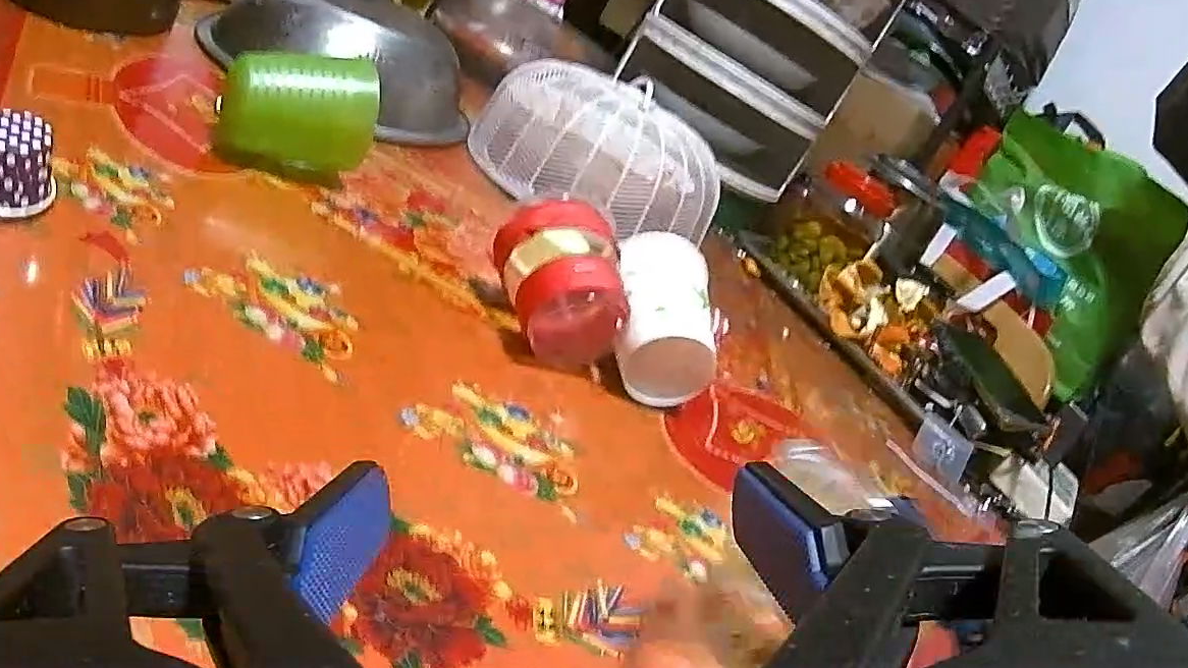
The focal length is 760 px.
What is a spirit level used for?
It is used to check whether a surface is perfectly horizontal or vertical.
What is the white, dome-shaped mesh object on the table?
A mesh food cover
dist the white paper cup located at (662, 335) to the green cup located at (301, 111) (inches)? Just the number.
9.0
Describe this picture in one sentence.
An open gripper faces a table with a bright orange flowered cover, where several containers lie or stand in front of household clutter.
